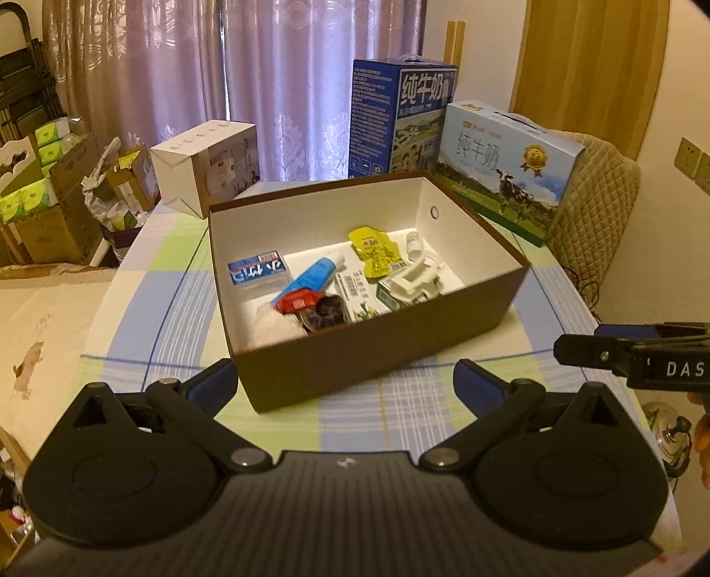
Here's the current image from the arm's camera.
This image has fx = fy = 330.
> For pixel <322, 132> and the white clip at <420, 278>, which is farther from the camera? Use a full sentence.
Given pixel <322, 132> and the white clip at <420, 278>, the farther one from the lens is pixel <322, 132>.
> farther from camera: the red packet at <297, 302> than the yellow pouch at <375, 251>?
no
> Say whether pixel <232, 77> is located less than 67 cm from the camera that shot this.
no
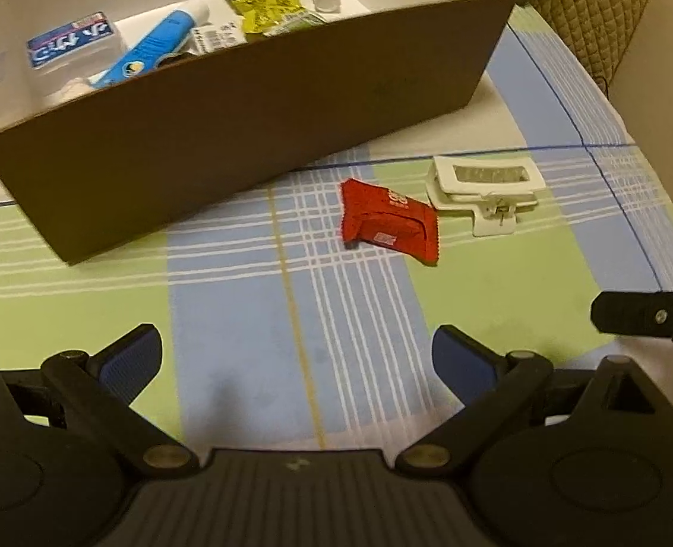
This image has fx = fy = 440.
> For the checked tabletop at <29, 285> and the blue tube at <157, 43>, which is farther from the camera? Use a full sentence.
Given the checked tabletop at <29, 285> and the blue tube at <157, 43>, the farther one from the lens is the blue tube.
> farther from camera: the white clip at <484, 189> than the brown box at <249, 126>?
yes
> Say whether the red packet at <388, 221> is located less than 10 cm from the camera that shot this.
no
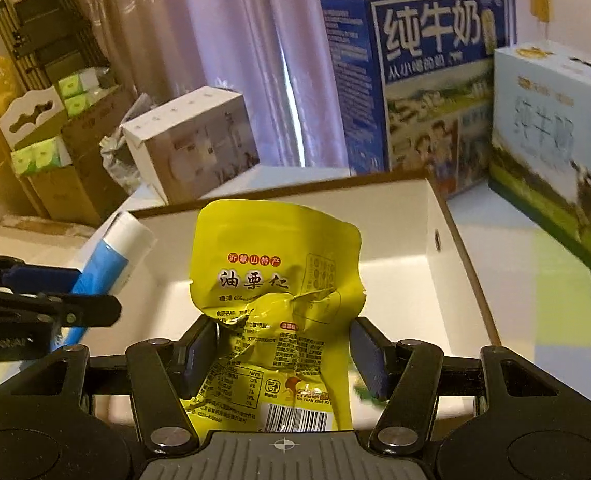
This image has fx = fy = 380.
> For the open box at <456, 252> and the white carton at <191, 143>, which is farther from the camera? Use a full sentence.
Given the open box at <456, 252> and the white carton at <191, 143>, the farther one from the lens is the white carton.
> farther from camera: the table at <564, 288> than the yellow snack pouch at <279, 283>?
yes
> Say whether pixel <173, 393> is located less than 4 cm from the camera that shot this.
no
